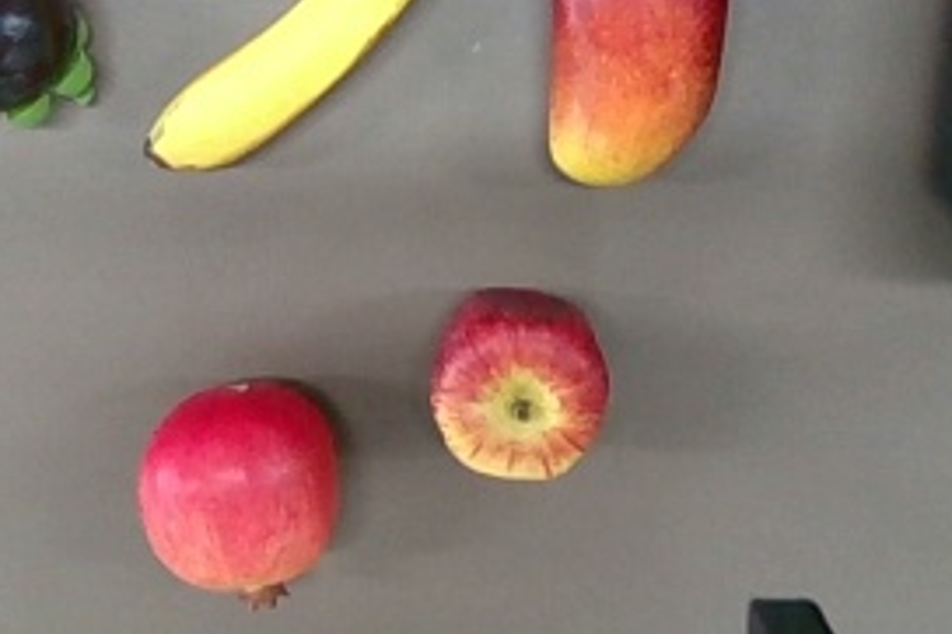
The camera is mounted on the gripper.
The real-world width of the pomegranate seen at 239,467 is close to 7 cm.
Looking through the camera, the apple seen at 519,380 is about 48 cm away.
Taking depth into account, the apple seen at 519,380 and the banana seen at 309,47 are 14 cm apart.
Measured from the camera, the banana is 49 cm away.
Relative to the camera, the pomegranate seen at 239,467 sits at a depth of 49 cm.
